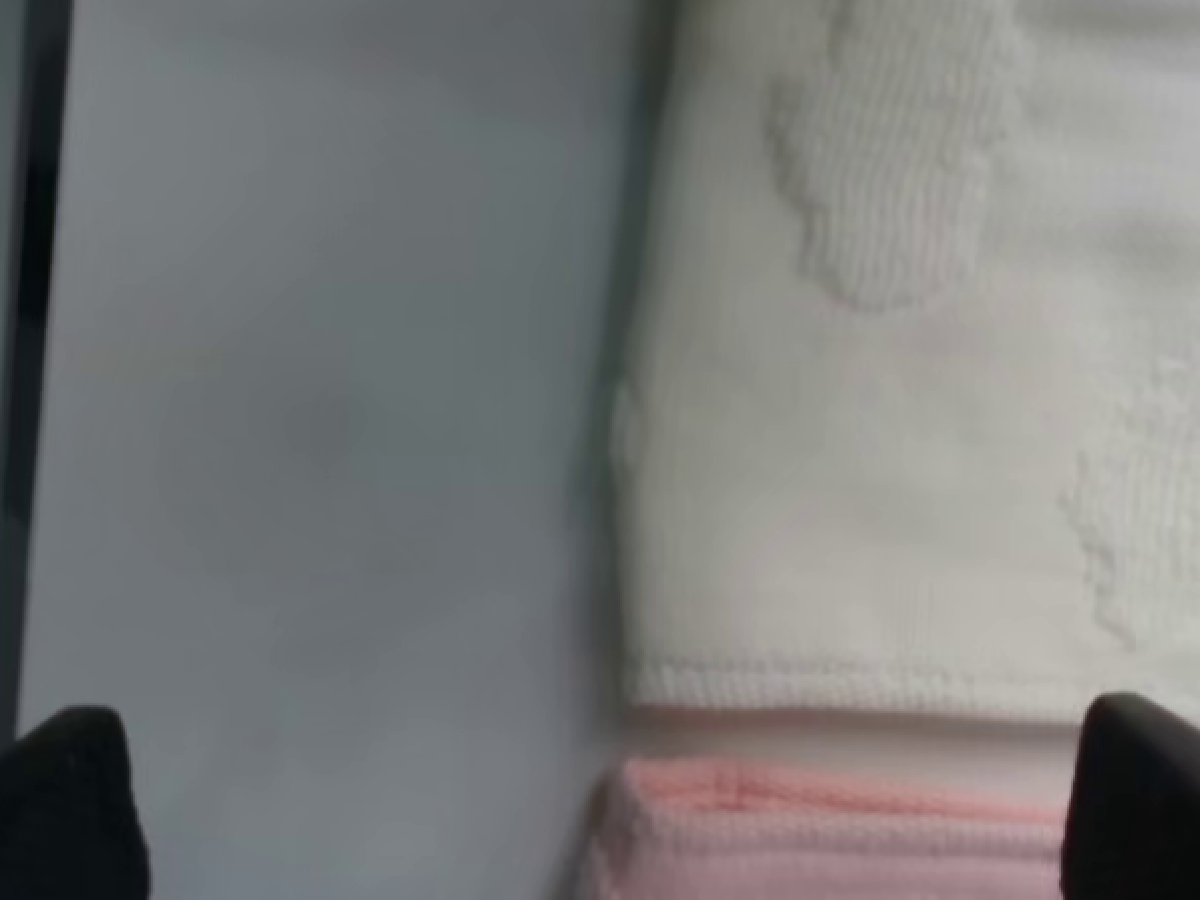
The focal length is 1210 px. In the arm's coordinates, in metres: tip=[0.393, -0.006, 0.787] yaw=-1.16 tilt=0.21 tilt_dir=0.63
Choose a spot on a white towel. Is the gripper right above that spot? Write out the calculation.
White towel: at (910, 414)
Spot straight below the gripper: (591, 576)
Offset right in the picture ≈ 0.042 m
Offset up in the picture ≈ 0.023 m
Picture right, in the arm's axes = (cos(yaw), sin(yaw)) = (cos(-1.16), sin(-1.16)) = (0.399, -0.917)
Picture up, in the arm's axes = (-sin(yaw), cos(yaw)) = (0.917, 0.399)
Move = offset right × picture right + offset up × picture up = 0.042 × (0.399, -0.917) + 0.023 × (0.917, 0.399) = (0.038, -0.029) m
Target = tip + move = (0.393, -0.006) + (0.038, -0.029) = (0.431, -0.035) m
Length of the move = √(0.038² + (-0.029)²) = 0.048 m
Lined up (within 0.02 m)? 0.048 ≥ 0.02, so no
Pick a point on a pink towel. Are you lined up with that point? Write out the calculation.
Pink towel: at (690, 829)
Spot straight below the gripper: (591, 576)
Offset right in the picture ≈ 0.013 m
Offset up in the picture ≈ -0.030 m
Picture right, in the arm's axes = (cos(yaw), sin(yaw)) = (cos(-1.16), sin(-1.16)) = (0.399, -0.917)
Picture up, in the arm's axes = (-sin(yaw), cos(yaw)) = (0.917, 0.399)
Move = offset right × picture right + offset up × picture up = 0.013 × (0.399, -0.917) + (-0.030) × (0.917, 0.399) = (-0.022, -0.024) m
Target = tip + move = (0.393, -0.006) + (-0.022, -0.024) = (0.371, -0.030) m
Length of the move = √((-0.022)² + (-0.024)²) = 0.033 m
Lined up (within 0.02 m)? 0.033 ≥ 0.02, so no
